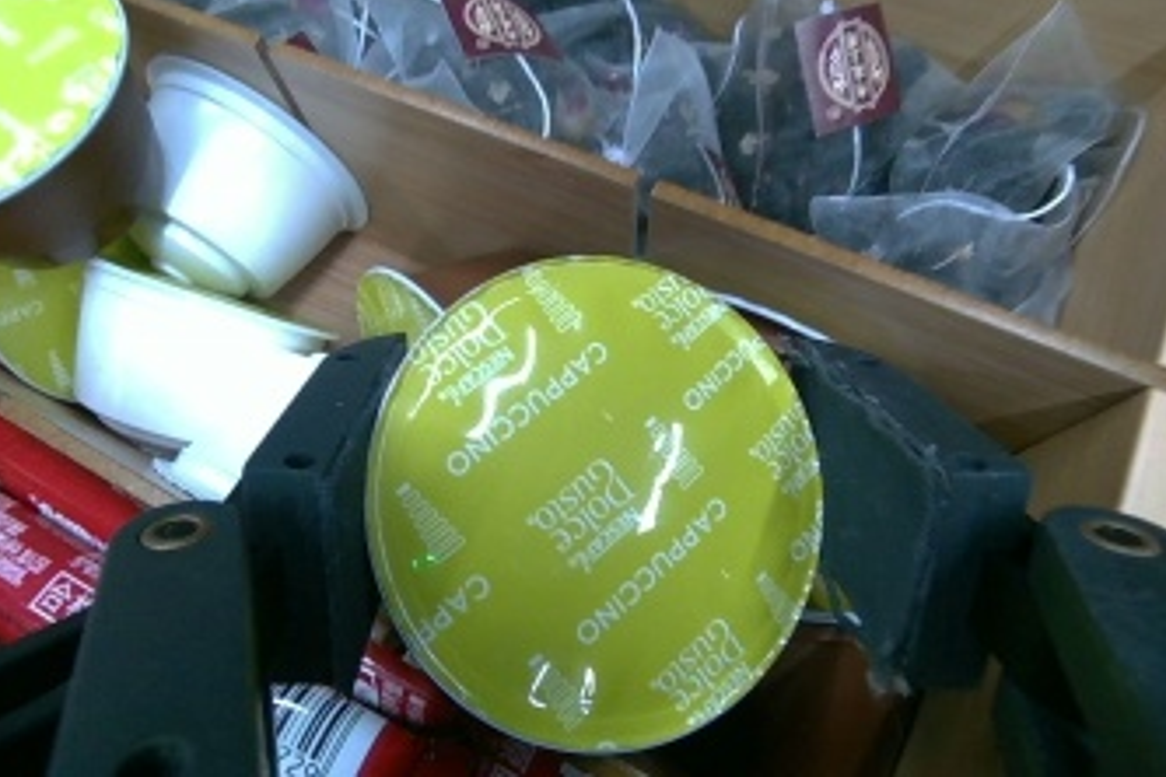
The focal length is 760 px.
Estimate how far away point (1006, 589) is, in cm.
6.6
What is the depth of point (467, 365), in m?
0.07
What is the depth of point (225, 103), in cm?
14.1
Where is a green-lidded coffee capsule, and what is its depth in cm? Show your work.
Position in the image: (593, 502)
Endpoints: (365, 504), (821, 504)
Apparent size = 821 - 365 = 456 px
Actual size ≈ 4.5 cm
Distance = focal length × actual size / apparent size = 760 × 4.5 / 456 = 7.5 cm
